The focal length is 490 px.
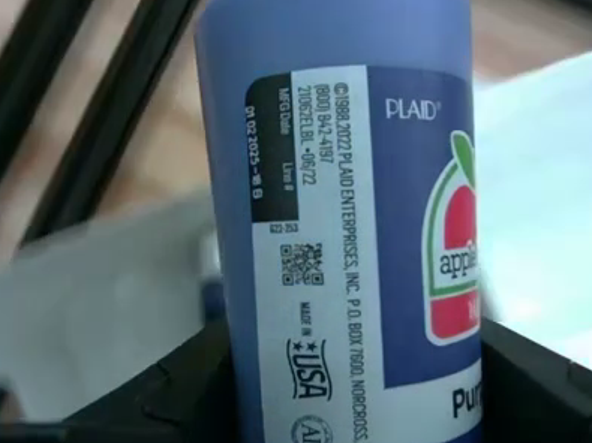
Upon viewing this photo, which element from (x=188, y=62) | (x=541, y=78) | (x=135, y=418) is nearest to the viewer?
(x=135, y=418)

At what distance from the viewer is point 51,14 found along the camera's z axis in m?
0.255

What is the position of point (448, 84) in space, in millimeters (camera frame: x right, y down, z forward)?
(22, -19, 68)

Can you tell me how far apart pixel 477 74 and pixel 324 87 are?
0.778 feet

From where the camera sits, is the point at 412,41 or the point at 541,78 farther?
the point at 541,78

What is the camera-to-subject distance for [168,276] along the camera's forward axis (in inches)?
10.12

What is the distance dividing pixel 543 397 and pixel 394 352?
22 millimetres

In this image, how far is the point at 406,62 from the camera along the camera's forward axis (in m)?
0.065

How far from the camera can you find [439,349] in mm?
67

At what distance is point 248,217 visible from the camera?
6.9cm

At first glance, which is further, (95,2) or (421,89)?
(95,2)

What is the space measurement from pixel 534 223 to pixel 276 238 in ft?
0.754

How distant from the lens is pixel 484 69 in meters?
0.270

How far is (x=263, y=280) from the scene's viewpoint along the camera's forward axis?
2.66 inches

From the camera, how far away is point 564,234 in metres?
0.256

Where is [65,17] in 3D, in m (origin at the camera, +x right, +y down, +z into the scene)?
(-0.120, -0.107, 0.257)

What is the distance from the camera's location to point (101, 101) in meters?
0.254

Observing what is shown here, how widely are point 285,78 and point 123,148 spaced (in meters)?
0.220

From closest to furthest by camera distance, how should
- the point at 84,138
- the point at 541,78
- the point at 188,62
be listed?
the point at 541,78
the point at 84,138
the point at 188,62

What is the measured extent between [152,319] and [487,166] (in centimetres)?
19.5

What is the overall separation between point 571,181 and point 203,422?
256 mm

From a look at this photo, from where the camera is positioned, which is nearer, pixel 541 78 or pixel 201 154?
pixel 541 78

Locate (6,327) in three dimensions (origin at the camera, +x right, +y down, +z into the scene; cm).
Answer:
(-12.3, 4.5, 20.5)
